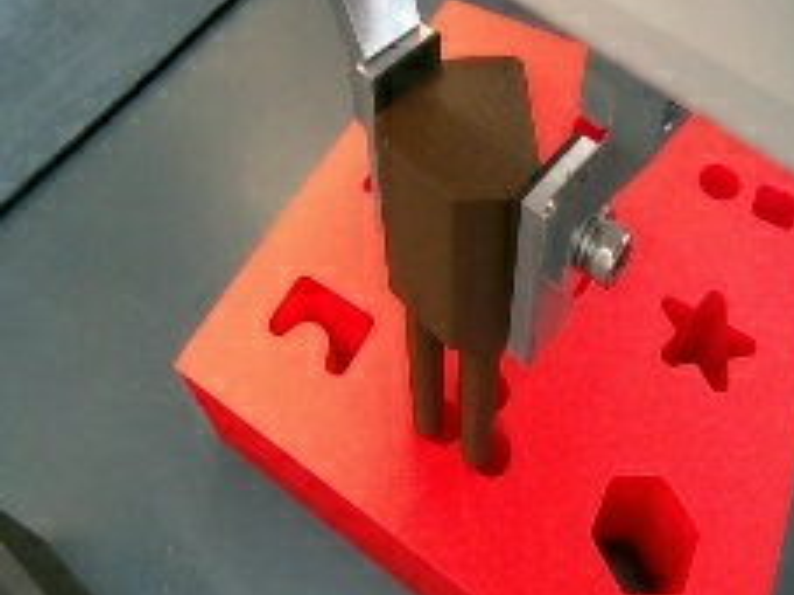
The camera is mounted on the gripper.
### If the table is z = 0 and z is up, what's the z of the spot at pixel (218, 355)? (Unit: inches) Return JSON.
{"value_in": 1.9}

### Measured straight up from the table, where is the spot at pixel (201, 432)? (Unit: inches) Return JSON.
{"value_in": 0.0}

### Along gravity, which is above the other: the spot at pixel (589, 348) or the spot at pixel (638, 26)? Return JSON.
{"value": "spot at pixel (638, 26)"}

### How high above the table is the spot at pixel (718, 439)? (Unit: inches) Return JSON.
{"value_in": 2.0}

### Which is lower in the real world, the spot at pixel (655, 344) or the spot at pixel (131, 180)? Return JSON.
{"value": "spot at pixel (131, 180)"}

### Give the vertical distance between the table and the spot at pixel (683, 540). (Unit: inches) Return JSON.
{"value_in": 1.6}

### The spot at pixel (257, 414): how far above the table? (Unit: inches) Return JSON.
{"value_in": 1.9}

